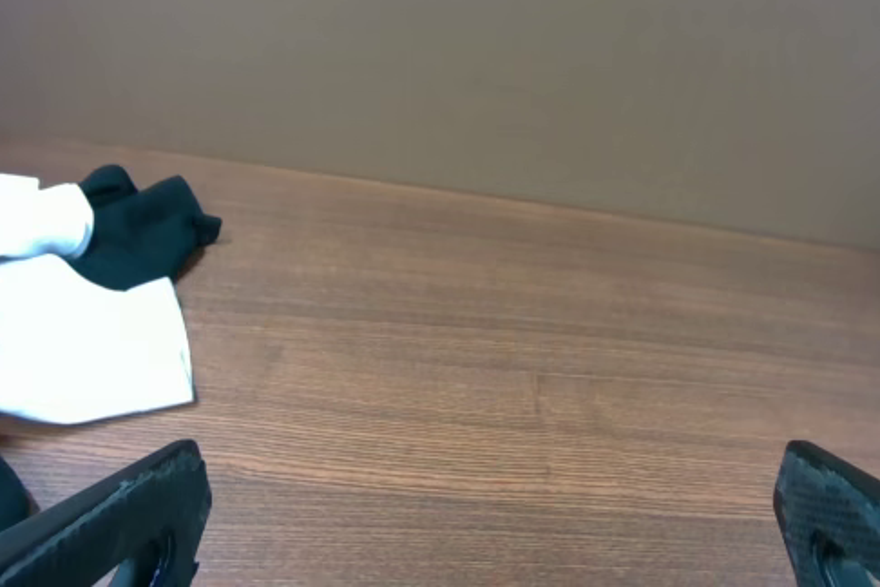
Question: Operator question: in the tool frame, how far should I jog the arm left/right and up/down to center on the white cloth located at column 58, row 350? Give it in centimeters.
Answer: 23.8 centimeters to the left; 11.0 centimeters down

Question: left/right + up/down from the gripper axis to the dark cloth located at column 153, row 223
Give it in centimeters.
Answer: 25.6 centimeters to the left; 9.3 centimeters down

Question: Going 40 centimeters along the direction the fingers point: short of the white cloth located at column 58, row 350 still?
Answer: Nope

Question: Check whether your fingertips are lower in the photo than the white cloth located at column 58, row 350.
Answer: Yep

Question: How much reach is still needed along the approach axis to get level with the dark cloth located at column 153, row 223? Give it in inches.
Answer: Approx. 13.0 inches

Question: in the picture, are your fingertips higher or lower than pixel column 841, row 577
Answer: Higher

